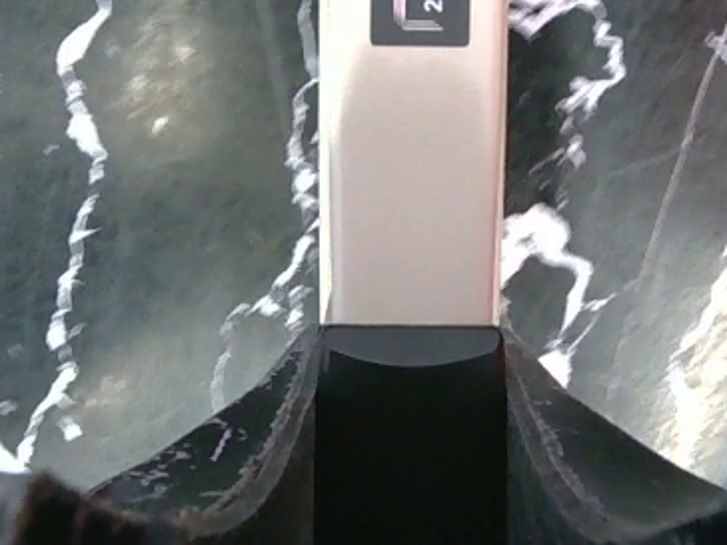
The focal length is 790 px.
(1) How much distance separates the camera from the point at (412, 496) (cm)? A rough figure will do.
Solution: The camera is 12cm from the point at (412, 496).
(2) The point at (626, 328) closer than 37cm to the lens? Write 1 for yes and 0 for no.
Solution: 1
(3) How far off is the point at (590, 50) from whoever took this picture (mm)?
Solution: Maybe 144mm.
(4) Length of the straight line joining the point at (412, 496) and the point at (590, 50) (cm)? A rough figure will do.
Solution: approx 9cm
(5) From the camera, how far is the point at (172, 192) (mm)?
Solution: Its depth is about 159mm.
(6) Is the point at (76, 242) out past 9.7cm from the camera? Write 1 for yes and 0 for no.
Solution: 1
